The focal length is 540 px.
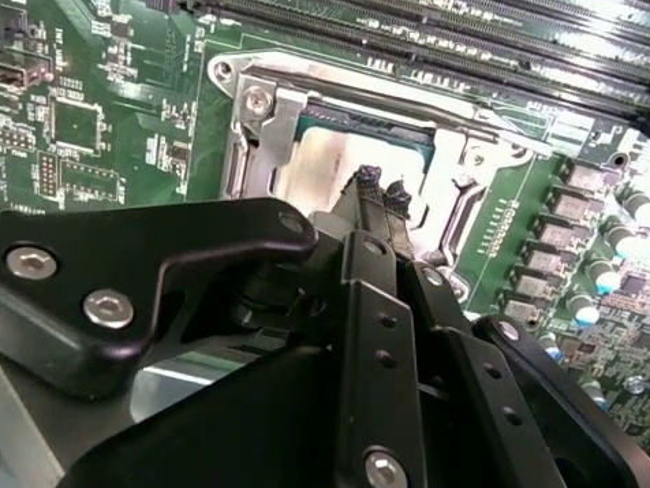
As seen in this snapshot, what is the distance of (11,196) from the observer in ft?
0.63

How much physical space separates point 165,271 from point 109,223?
0.01 meters

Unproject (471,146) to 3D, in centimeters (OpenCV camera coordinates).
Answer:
(4.5, -3.0, 16.6)

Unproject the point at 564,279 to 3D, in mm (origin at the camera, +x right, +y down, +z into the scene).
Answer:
(85, 13, 191)

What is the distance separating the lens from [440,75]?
0.16 metres

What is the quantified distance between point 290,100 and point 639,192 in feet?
0.38

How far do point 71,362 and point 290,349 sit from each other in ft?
0.11

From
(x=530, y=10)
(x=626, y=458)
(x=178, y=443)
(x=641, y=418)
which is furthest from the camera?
(x=641, y=418)

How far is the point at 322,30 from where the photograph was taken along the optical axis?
0.508ft

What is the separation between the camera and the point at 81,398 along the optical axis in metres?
0.07

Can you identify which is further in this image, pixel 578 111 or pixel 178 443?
pixel 578 111

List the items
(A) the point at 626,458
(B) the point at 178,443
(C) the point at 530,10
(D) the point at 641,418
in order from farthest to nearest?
1. (D) the point at 641,418
2. (C) the point at 530,10
3. (A) the point at 626,458
4. (B) the point at 178,443

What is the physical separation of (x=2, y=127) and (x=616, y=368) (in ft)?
0.78

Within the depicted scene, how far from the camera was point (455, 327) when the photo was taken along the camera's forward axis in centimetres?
10.8

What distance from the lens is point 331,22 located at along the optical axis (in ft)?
0.50

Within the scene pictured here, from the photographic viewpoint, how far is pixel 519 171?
173 mm

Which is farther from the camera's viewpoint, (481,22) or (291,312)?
(481,22)

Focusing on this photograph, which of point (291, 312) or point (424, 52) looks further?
point (424, 52)

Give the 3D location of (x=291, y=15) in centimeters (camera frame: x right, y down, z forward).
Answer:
(-0.9, -6.5, 15.4)

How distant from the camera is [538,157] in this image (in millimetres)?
170

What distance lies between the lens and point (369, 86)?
162 millimetres

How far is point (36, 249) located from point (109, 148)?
0.12 m

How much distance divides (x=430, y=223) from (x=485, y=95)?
0.04 meters
